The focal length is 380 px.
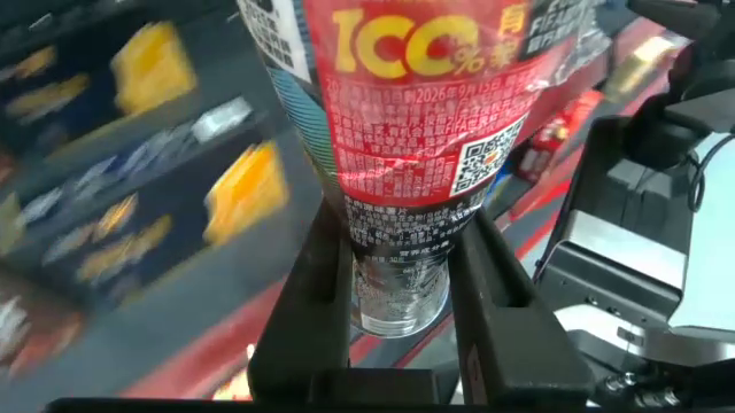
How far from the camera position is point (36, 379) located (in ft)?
0.839

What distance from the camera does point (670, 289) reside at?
438 millimetres

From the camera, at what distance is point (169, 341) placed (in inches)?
10.60

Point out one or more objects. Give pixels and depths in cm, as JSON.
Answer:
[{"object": "can", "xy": [414, 138], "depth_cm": 5.7}]

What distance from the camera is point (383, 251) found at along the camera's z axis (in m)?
0.089

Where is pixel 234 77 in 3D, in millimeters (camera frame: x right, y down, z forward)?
(-156, -159, 446)

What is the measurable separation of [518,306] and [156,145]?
23.7cm

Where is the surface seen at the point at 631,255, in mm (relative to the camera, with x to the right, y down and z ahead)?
(325, 54, 459)

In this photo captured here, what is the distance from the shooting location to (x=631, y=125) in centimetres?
50.1

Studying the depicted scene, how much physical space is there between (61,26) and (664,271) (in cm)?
67.5

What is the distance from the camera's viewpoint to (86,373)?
258mm

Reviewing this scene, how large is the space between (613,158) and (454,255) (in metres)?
0.542

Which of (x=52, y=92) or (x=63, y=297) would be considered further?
(x=52, y=92)

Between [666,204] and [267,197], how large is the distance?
0.515m

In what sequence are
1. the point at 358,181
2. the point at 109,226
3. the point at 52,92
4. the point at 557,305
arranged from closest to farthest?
the point at 358,181 → the point at 109,226 → the point at 52,92 → the point at 557,305

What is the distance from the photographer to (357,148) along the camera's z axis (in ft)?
0.200

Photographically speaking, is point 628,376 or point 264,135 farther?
point 628,376

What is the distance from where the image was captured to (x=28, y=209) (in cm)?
21.1
